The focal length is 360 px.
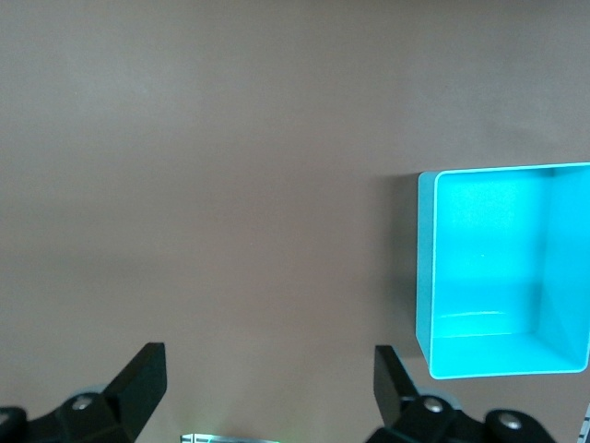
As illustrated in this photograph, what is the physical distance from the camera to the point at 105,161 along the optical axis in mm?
577

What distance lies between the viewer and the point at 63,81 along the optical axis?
1.802 feet

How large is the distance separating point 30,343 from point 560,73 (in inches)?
39.78

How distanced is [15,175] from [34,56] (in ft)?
0.631

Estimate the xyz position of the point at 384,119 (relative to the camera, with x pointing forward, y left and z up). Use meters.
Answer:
(0.559, -0.138, 0.162)

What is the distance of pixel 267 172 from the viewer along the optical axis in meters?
0.579

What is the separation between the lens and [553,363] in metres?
0.558

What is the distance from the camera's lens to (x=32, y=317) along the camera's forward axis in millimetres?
642

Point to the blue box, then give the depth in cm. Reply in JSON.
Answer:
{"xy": [426, 268], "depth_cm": 55.6}

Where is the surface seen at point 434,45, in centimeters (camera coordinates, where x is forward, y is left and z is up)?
(53.4, -20.8, 26.8)

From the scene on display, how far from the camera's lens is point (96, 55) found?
1.773ft

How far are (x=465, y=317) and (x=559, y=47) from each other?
0.455 metres

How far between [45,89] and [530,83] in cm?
75.4

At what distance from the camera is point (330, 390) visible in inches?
26.51

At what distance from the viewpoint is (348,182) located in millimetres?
582

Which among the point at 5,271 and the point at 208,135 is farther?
the point at 5,271

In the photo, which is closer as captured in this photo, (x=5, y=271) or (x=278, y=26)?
(x=278, y=26)

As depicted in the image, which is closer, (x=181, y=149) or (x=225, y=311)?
(x=181, y=149)
